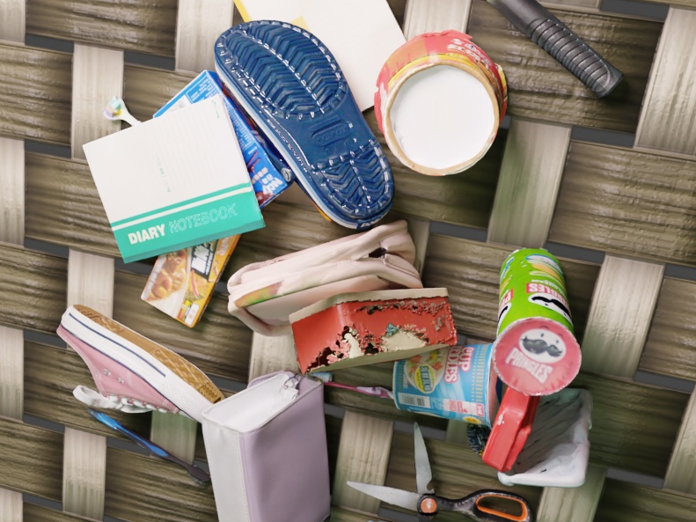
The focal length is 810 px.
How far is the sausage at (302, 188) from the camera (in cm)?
89.8
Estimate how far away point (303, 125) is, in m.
0.79
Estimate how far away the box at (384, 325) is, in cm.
81.3
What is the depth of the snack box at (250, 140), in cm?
89.7
